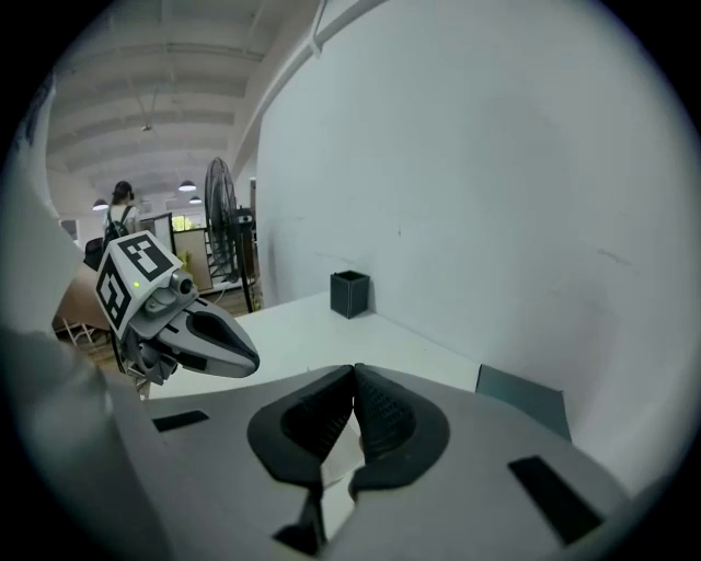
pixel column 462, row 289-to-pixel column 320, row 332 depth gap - 0.087 m
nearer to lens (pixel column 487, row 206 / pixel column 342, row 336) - pixel column 487, row 206
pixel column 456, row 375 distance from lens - 0.306 m
